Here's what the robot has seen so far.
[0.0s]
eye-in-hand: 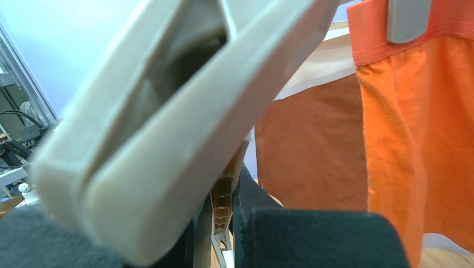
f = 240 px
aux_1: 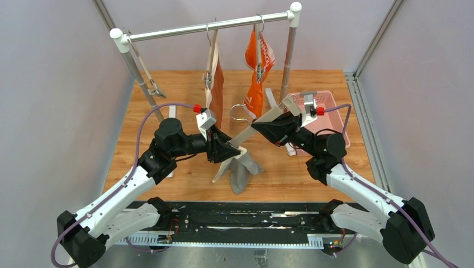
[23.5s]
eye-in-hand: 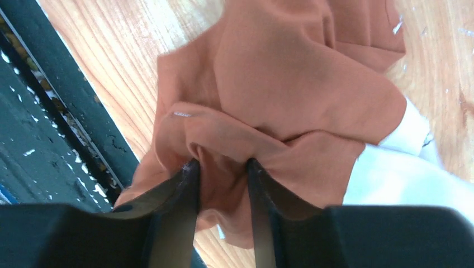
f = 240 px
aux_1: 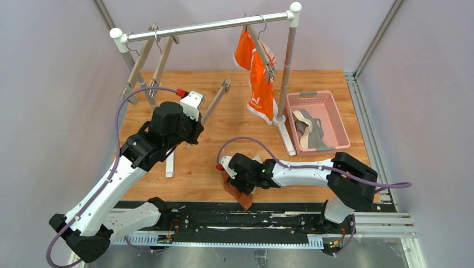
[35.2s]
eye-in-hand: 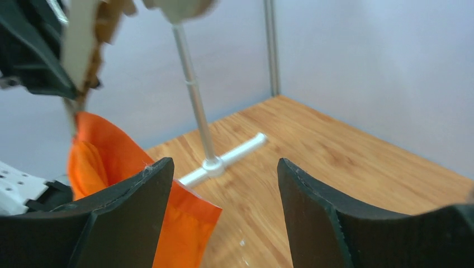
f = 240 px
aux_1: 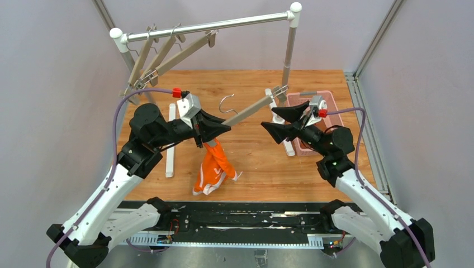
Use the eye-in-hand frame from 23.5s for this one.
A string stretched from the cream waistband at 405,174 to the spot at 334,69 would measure 7.4 centimeters.
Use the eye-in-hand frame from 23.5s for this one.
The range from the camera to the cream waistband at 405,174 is 13.6 centimeters.
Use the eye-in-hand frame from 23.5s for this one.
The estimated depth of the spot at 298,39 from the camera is 11.7 centimeters.
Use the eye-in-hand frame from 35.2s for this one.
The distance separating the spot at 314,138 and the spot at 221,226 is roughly 38.5 centimeters.
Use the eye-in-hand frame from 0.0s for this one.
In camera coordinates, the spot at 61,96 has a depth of 70.4 centimeters.
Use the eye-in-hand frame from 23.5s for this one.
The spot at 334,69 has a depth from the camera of 12.2 centimeters.
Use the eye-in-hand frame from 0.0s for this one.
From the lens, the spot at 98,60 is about 69.0 centimeters away.
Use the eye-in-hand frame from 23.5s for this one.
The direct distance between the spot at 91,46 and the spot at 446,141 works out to 22.4 centimeters.
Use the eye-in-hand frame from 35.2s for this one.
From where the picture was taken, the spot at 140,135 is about 81.2 centimeters away.
